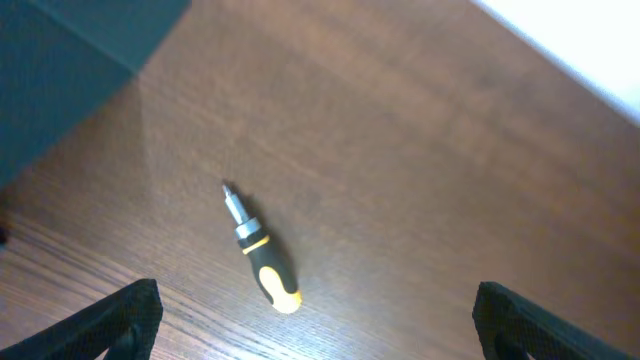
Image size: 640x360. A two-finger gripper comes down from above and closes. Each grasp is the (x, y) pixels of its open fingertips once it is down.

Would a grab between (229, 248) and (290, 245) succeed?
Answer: Yes

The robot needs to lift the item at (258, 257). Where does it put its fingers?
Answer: [[234, 260], [282, 234]]

